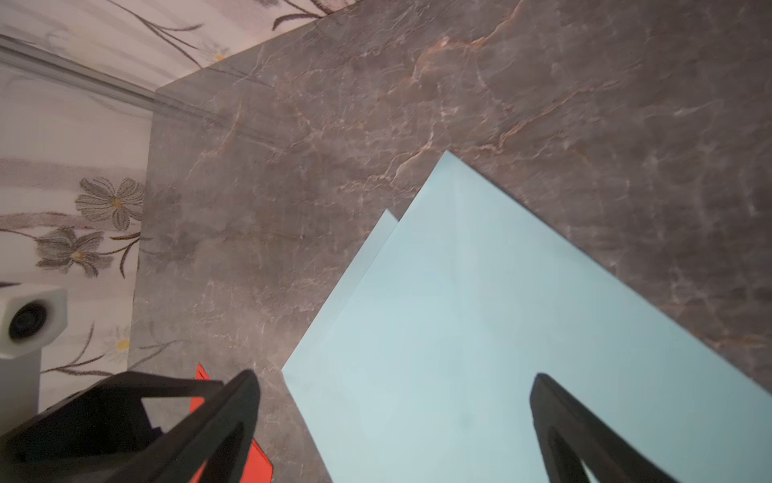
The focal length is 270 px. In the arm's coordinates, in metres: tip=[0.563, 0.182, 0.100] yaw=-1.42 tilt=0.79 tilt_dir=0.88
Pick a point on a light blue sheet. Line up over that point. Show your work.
Light blue sheet: pixel (478, 304)
Spot straight below the gripper: (470, 336)
Offset right in the picture ~ 0.006 m
Offset up in the picture ~ 0.018 m
Picture right, in the arm's axes = (cos(yaw), sin(yaw)) = (cos(-1.42), sin(-1.42)) = (0.150, -0.989)
Picture up, in the arm's axes = (-sin(yaw), cos(yaw)) = (0.989, 0.150)
Move = offset right * picture right + offset up * picture up = 0.006 * (0.150, -0.989) + 0.018 * (0.989, 0.150) = (0.019, -0.003) m
Goal = tip + move = (0.563, 0.182) + (0.019, -0.003) = (0.582, 0.179) m
Length of the move = sqrt(0.019**2 + (-0.003)**2) = 0.019 m
Lined up before the move (within 0.02 m)? 0.019 < 0.02, so yes
